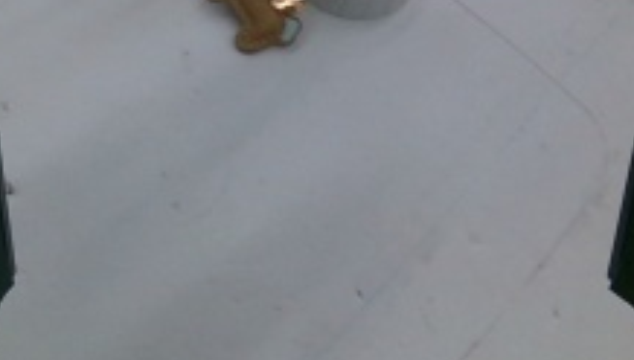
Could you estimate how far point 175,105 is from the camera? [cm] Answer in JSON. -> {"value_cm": 23.6}
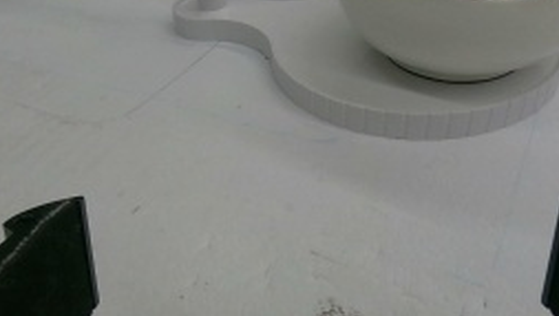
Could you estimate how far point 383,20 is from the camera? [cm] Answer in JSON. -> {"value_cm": 22.8}
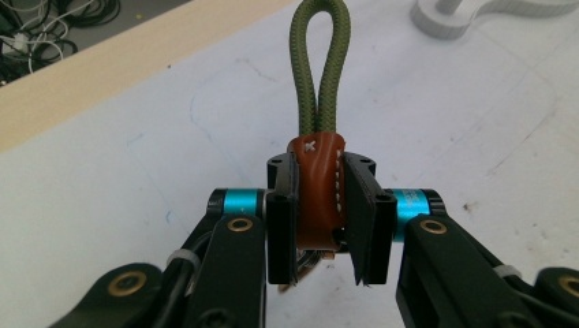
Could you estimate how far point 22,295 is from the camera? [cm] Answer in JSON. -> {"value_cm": 18.2}
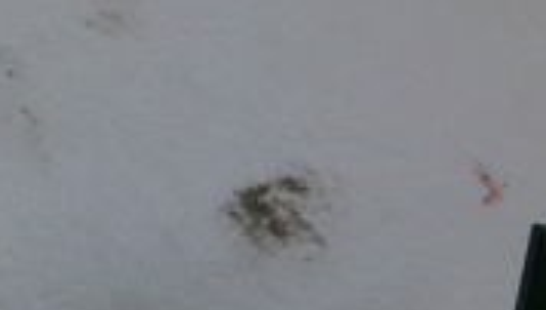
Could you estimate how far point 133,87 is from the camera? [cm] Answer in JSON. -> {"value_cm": 17.5}
